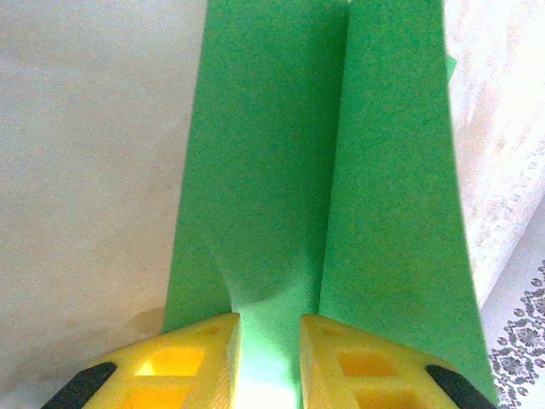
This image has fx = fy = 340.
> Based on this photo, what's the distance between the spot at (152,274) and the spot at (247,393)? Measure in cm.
6.1 cm
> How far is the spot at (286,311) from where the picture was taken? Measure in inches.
4.0 in
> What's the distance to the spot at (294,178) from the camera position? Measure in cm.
8.4 cm
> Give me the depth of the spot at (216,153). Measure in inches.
2.6 in
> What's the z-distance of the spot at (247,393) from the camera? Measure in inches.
4.2 in
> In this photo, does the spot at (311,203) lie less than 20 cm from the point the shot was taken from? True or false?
True
